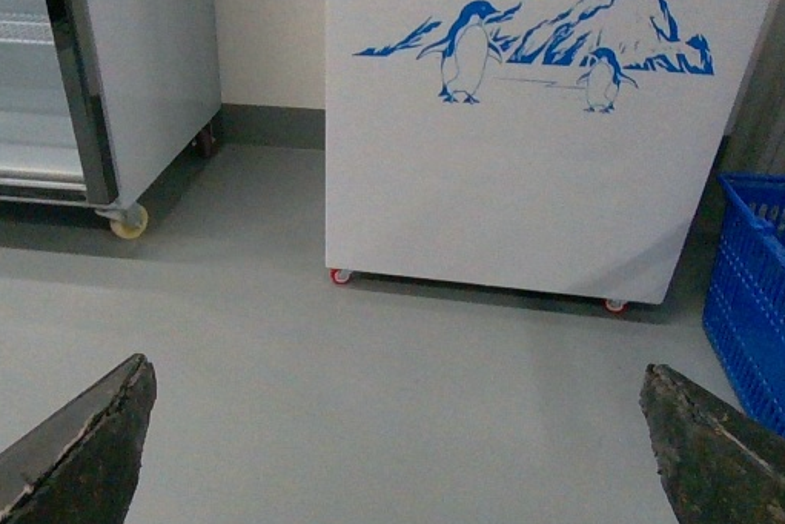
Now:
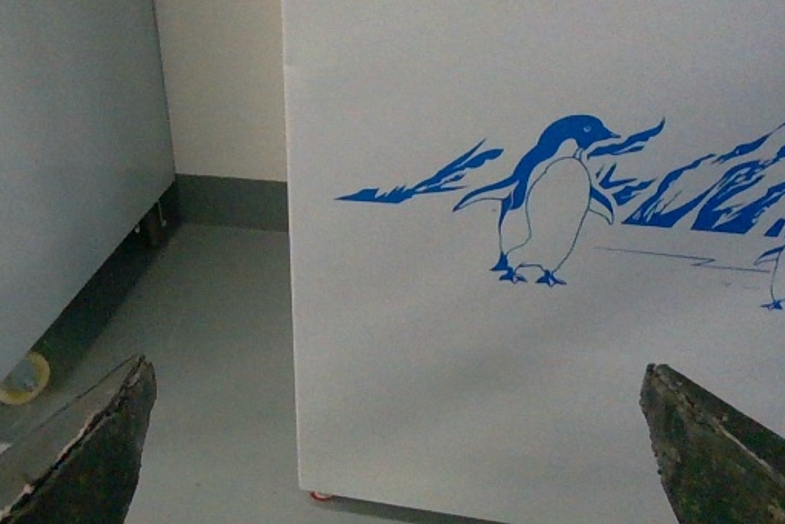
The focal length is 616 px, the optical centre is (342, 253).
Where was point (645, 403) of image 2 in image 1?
on the gripper
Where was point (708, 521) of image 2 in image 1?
on the gripper
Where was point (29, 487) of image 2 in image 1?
on the gripper
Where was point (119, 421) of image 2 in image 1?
on the gripper
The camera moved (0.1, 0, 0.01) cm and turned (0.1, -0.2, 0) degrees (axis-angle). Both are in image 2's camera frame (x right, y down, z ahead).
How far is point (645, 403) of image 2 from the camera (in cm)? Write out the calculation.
Match in image 1: it moves with the camera, so can't triangulate
Depth by eye ≈ 10.1 cm
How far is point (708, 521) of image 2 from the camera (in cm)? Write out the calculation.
Match in image 1: it moves with the camera, so can't triangulate
Depth by eye ≈ 8.4 cm
